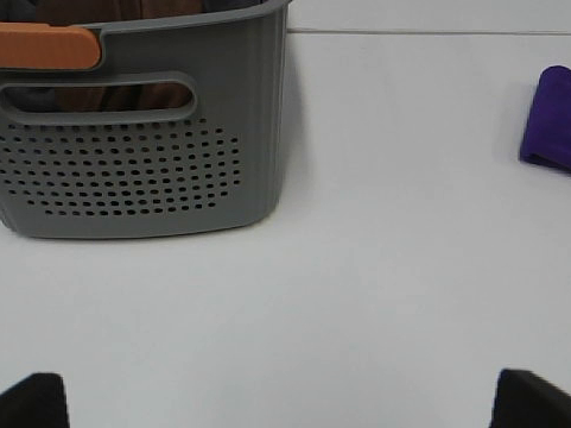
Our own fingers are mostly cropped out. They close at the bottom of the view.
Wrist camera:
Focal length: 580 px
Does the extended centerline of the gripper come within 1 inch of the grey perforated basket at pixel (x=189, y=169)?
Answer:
Nope
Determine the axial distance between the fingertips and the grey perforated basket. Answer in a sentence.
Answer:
For the fingertips to be even with the grey perforated basket, the arm must advance 12.2 inches.
